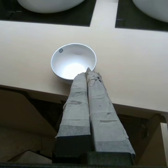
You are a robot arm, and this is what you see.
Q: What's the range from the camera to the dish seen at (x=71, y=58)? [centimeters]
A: 39.0 centimeters.
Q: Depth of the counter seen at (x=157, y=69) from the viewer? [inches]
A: 15.3 inches.
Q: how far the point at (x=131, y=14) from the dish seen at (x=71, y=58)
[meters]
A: 0.262 meters.
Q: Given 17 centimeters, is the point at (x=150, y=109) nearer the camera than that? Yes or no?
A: No.
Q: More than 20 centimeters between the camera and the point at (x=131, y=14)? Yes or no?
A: Yes.
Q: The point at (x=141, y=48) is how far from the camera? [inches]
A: 16.7 inches.
